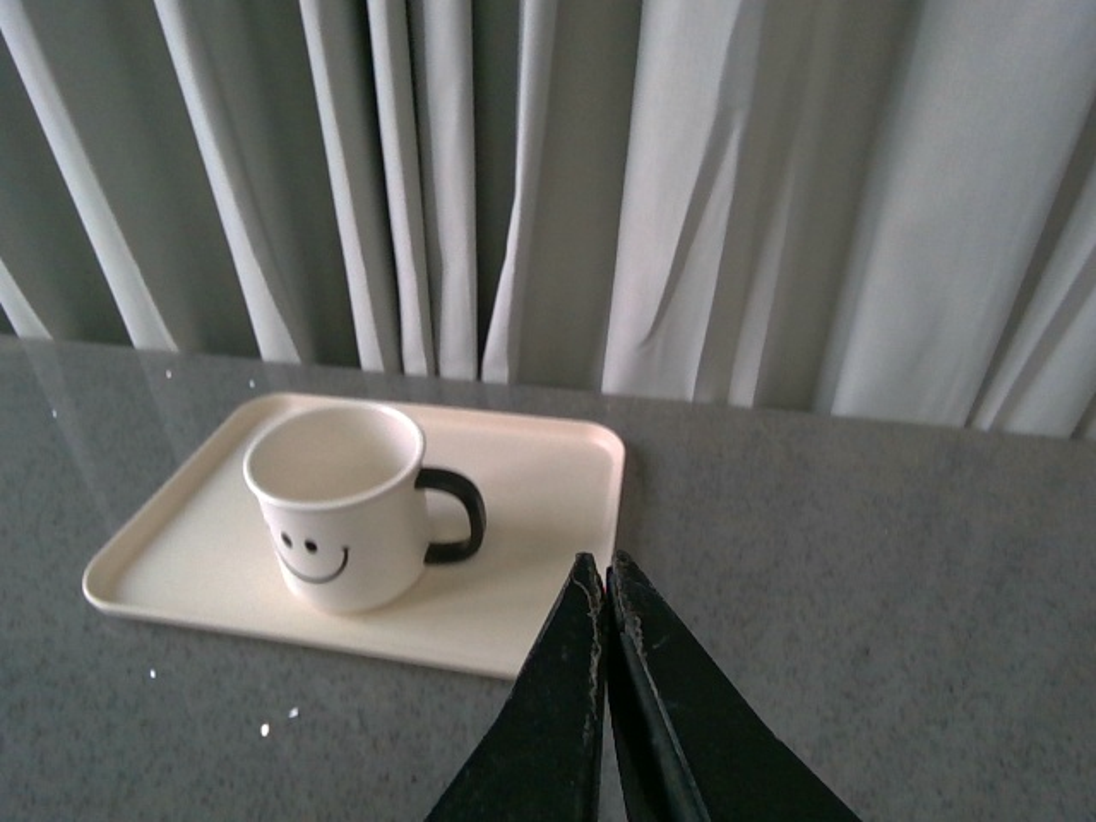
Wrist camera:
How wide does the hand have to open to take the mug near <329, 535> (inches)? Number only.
3.8
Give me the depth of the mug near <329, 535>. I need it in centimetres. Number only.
34.4
